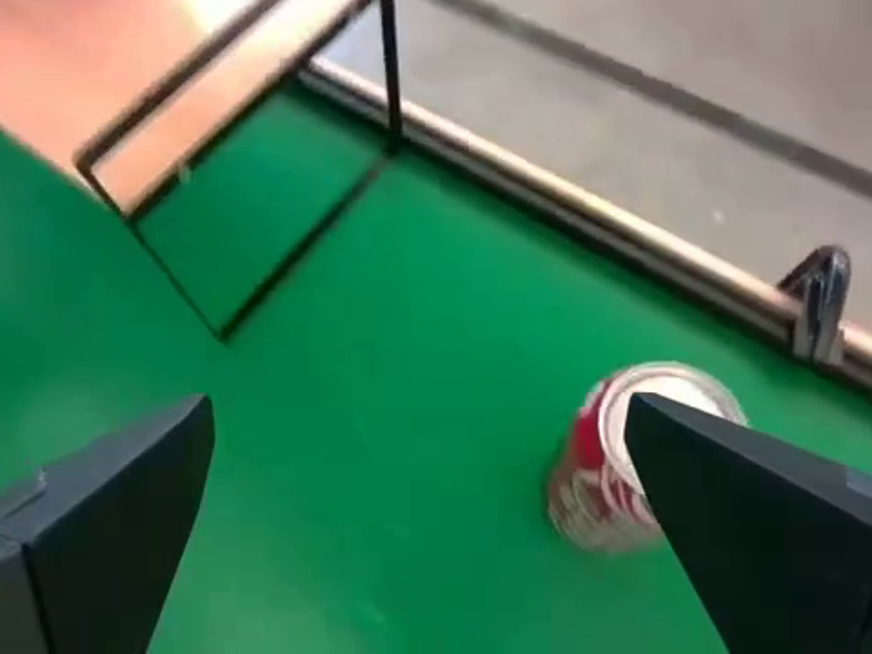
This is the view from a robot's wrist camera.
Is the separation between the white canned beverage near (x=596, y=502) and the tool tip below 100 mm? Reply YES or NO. NO
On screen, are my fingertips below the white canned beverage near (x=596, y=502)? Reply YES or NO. NO
